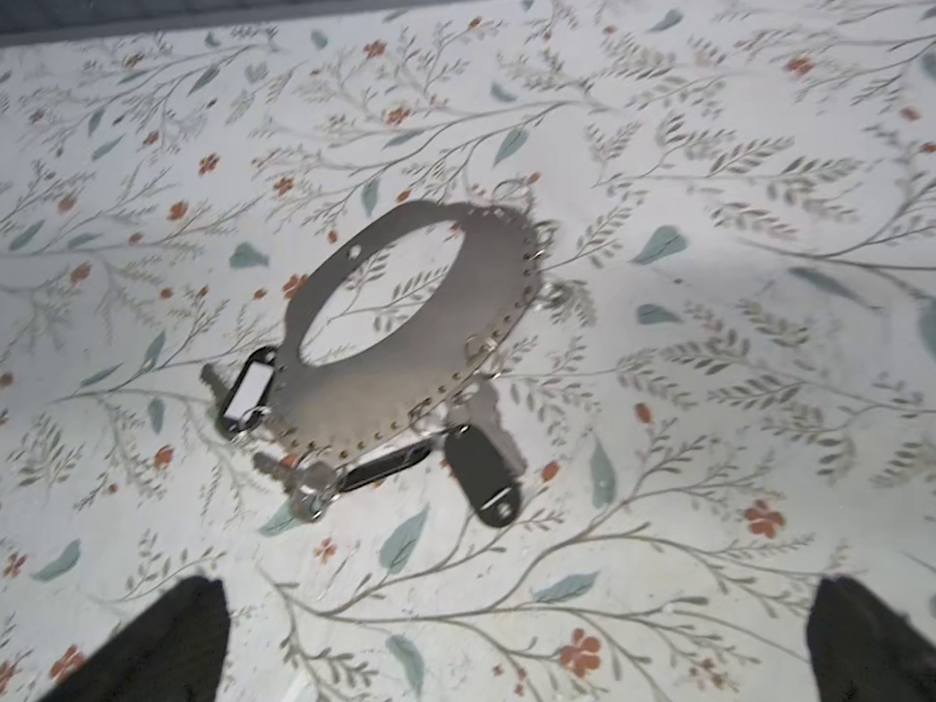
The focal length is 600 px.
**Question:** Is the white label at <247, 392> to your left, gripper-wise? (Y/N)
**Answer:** Y

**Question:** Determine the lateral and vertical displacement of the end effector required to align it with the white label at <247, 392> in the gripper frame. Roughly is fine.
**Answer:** 15 centimeters to the left, 12 centimeters down

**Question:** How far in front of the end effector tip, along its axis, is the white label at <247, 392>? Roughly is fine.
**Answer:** Approx. 21 centimeters

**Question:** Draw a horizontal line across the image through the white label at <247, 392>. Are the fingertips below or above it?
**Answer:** Below

